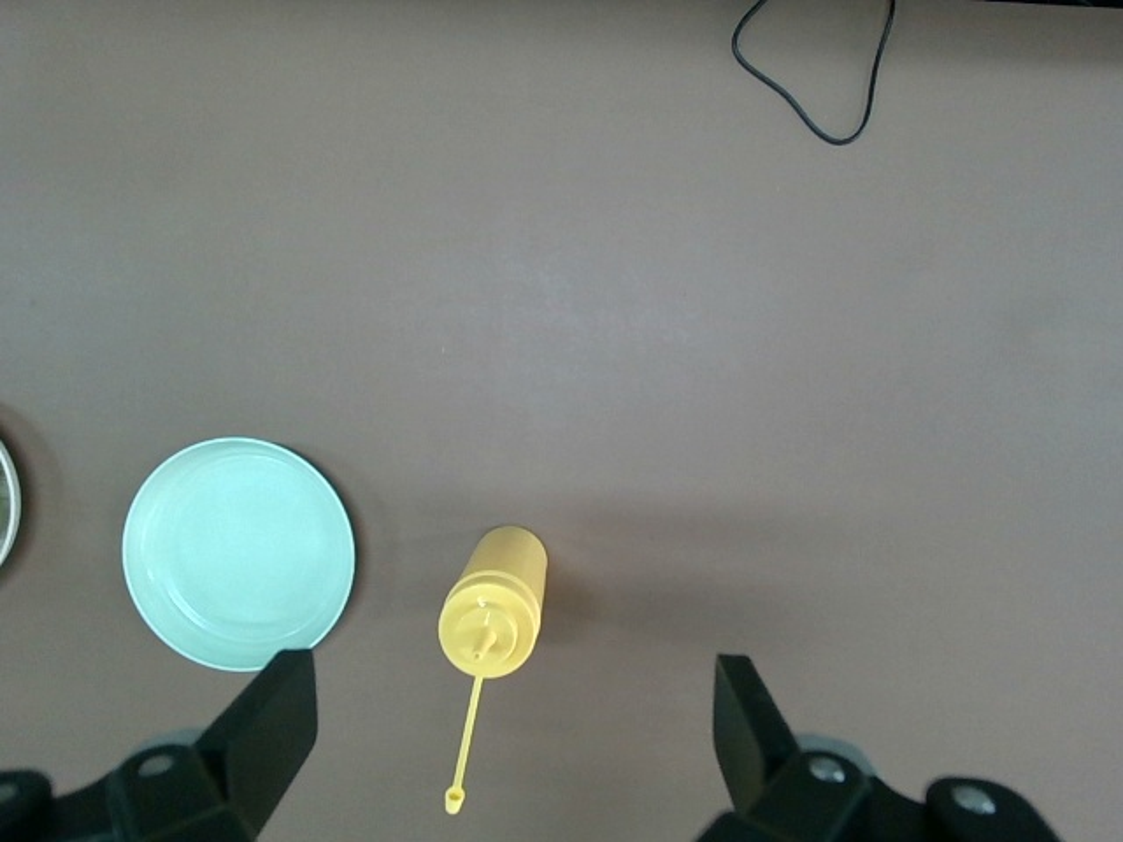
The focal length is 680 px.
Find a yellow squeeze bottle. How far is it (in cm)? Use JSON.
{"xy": [488, 623], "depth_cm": 40.8}
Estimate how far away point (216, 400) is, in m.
0.59
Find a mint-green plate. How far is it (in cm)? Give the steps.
Pixel: (239, 542)
Edge pixels: (123, 554), (353, 554)
Apparent size = 353 - 123 = 230 px
Physical size: about 19.7 cm
Depth = focal length * physical size / apparent size = 680 * 19.7 / 230 = 58.2 cm
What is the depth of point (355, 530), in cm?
58.7
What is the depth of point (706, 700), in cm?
57.9
